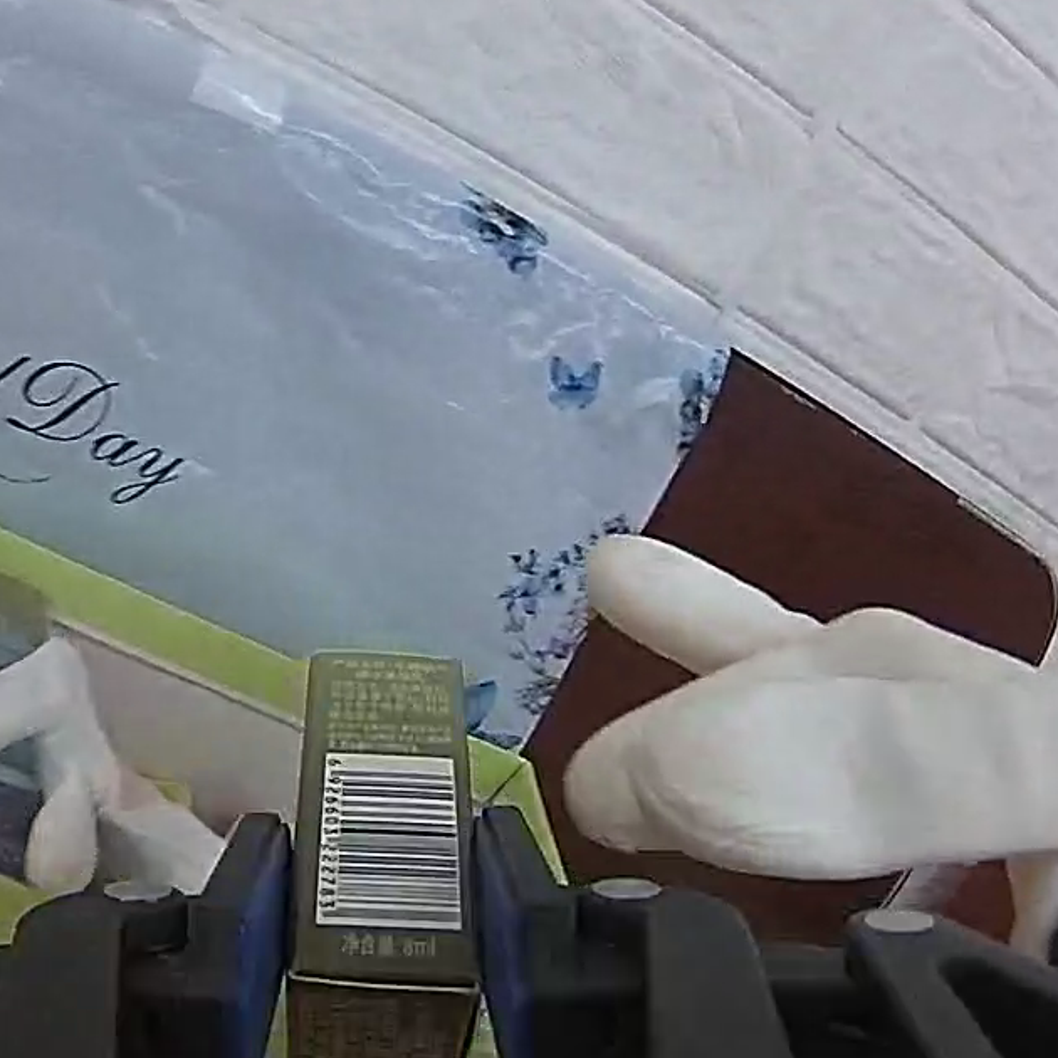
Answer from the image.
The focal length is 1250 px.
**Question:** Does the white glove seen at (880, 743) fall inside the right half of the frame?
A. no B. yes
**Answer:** B

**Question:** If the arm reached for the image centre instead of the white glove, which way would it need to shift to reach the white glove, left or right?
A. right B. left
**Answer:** A

